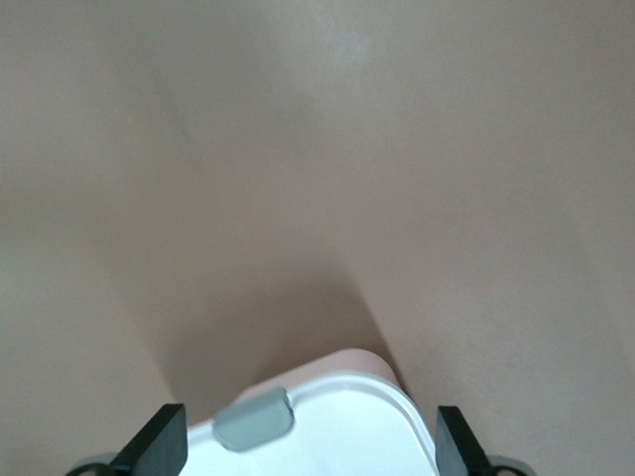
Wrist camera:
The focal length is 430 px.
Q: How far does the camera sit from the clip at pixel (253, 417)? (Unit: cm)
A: 32.3 cm
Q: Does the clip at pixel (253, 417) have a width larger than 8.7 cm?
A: No
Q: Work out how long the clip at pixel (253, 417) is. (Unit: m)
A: 0.067 m
